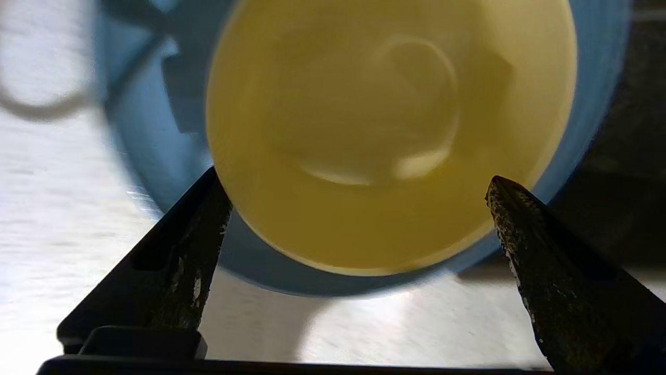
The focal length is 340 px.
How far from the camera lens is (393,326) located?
0.835 ft

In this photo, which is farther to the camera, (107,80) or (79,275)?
(79,275)

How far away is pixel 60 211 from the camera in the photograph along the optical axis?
17.0 cm

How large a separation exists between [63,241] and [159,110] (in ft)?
0.323

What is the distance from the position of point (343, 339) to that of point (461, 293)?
0.094 m

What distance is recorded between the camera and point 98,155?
15.9 centimetres

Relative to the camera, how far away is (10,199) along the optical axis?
162mm

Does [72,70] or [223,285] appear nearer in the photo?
[72,70]

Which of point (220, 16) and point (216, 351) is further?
point (216, 351)

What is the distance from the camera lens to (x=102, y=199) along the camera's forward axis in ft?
0.561

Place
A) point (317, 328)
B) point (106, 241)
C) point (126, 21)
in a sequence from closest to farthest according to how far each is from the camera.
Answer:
point (126, 21) → point (106, 241) → point (317, 328)

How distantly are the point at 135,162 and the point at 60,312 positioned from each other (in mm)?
124

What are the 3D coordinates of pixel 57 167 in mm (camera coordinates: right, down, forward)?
(-133, -11, 159)

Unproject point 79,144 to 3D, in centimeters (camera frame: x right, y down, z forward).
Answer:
(-11.9, -2.2, 15.6)

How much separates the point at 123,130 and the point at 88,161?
0.116 ft

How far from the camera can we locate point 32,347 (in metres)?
0.205

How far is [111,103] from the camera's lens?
0.139 metres

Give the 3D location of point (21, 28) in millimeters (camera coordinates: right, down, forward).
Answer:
(-124, -64, 132)

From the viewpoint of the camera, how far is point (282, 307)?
23.2 cm

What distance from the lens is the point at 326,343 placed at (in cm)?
25.3

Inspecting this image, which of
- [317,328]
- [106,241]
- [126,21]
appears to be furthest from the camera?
[317,328]

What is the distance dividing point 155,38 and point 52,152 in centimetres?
7.6
